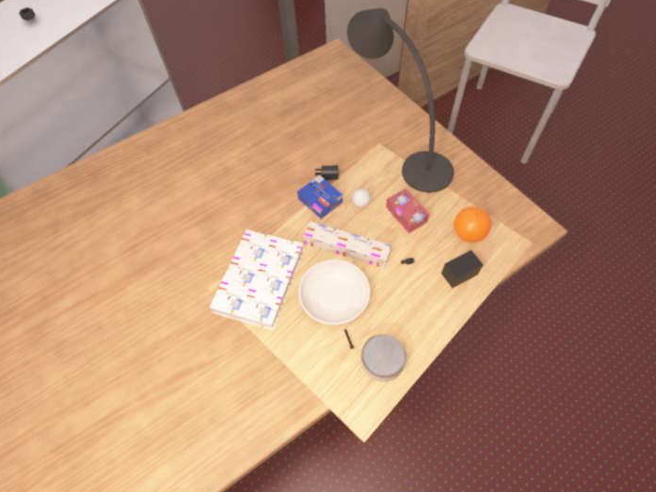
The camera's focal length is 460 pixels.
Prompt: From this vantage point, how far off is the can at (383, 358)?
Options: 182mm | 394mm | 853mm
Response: 853mm

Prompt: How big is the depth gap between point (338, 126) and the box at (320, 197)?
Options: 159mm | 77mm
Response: 159mm

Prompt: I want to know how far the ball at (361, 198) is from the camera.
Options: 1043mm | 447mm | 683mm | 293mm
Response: 1043mm

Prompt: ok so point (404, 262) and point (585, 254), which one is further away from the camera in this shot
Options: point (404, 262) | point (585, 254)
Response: point (585, 254)

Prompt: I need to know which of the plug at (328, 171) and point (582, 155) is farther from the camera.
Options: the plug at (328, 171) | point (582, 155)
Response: point (582, 155)

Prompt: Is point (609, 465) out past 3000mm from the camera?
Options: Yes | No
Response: No

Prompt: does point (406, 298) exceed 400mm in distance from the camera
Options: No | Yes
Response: Yes

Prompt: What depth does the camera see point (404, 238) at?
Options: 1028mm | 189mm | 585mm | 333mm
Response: 1028mm

